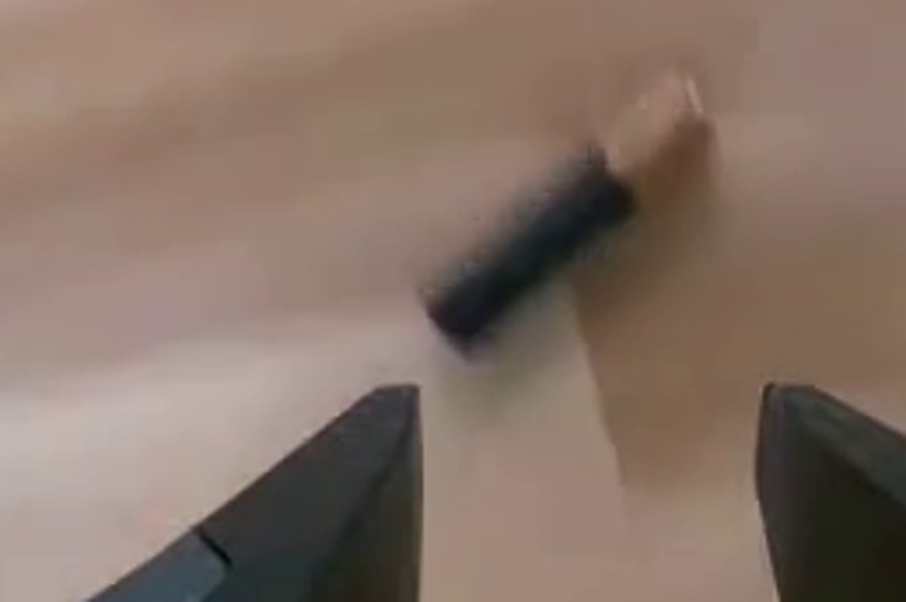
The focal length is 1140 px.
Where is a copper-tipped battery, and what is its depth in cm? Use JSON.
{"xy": [631, 162], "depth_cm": 15.3}
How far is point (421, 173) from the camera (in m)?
0.156
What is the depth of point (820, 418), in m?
0.097
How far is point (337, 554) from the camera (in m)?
0.070
